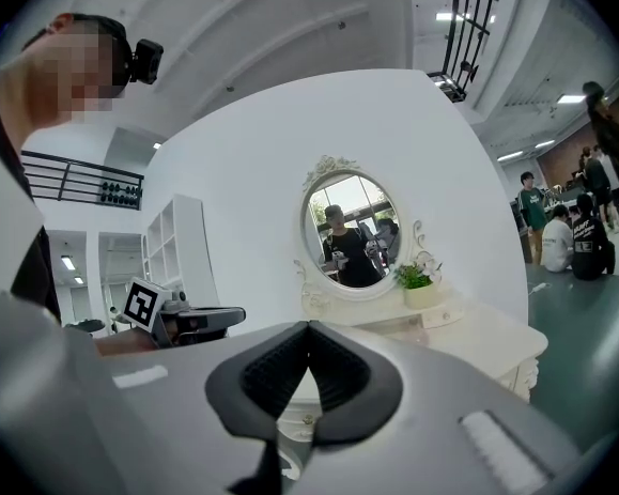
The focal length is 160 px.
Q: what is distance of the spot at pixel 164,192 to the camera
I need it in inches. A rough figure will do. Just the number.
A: 63
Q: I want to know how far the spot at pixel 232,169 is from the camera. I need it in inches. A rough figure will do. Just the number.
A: 42
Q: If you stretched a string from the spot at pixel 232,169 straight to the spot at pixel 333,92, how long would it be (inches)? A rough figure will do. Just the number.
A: 34
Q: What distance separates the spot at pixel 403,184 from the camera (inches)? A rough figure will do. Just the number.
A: 25
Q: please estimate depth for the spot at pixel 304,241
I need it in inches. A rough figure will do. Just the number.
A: 32
